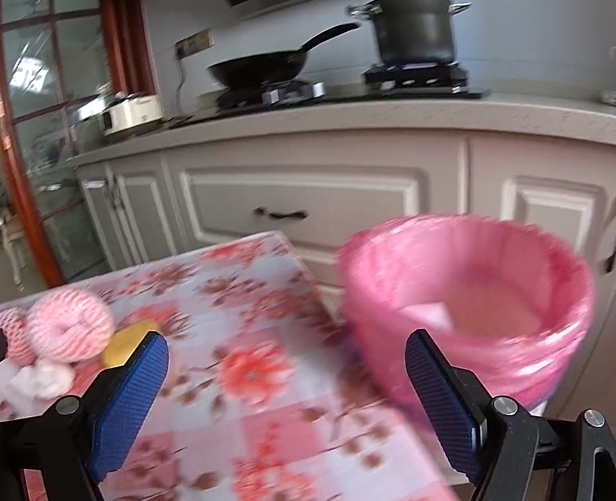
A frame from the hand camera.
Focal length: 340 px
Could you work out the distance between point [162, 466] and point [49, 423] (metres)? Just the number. 0.209
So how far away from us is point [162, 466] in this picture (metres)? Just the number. 0.212
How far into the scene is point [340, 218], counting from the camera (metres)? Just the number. 0.644
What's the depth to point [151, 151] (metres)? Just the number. 0.865
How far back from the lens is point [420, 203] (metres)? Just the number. 0.543
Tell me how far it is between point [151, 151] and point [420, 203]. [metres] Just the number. 0.731
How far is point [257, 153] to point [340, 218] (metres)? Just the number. 0.215
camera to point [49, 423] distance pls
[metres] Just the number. 0.056
